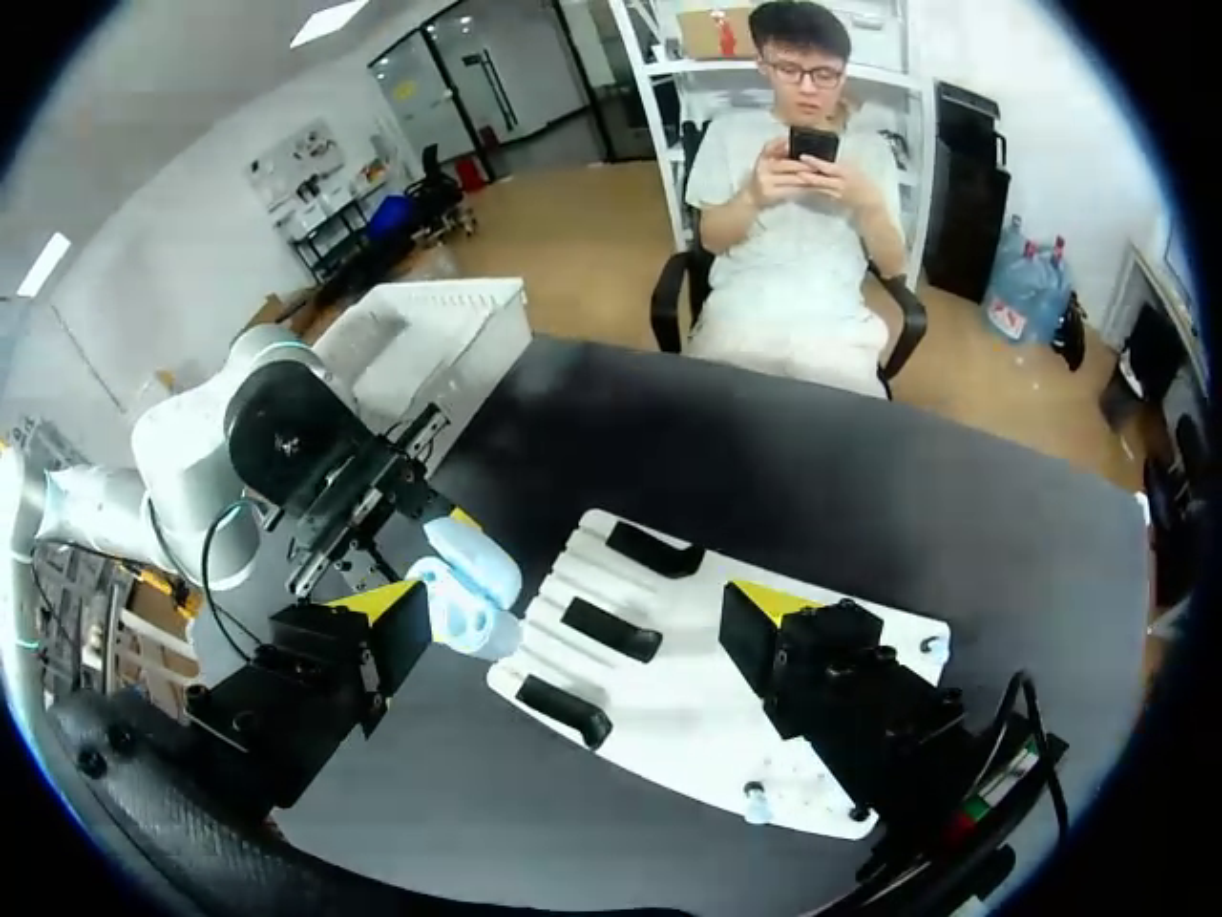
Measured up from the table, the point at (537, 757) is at 0.0 inches.
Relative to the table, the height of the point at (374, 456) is 6.1 inches.
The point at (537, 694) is 1.1 inches above the table.
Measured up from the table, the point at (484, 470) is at 0.0 inches.
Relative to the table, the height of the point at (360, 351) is 1.0 inches.
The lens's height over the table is 10.8 inches.
